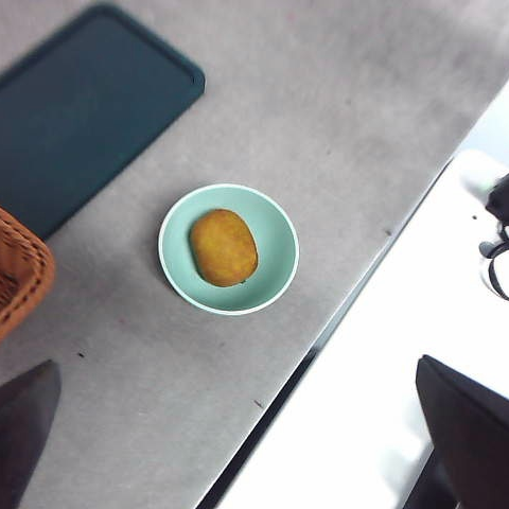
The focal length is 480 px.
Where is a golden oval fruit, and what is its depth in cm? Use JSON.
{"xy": [223, 247], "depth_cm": 42.8}
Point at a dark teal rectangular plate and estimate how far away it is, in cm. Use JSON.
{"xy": [63, 111], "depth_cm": 49.7}
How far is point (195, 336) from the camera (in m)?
0.436
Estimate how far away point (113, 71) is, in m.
0.523
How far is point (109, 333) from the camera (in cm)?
42.6
